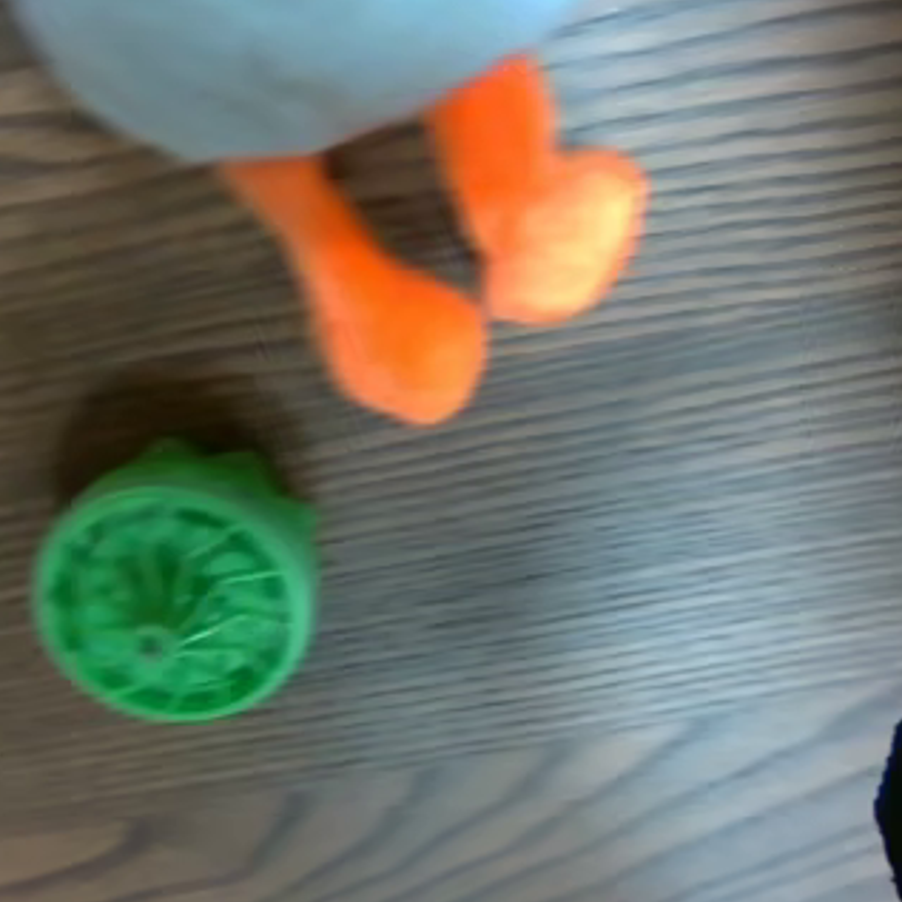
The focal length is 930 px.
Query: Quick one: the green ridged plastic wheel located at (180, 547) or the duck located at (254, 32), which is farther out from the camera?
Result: The green ridged plastic wheel is the more distant one.
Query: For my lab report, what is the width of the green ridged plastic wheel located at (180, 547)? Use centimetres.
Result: Just about 5.0 centimetres.
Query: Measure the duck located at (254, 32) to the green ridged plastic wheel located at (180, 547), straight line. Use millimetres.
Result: It's about 95 millimetres.
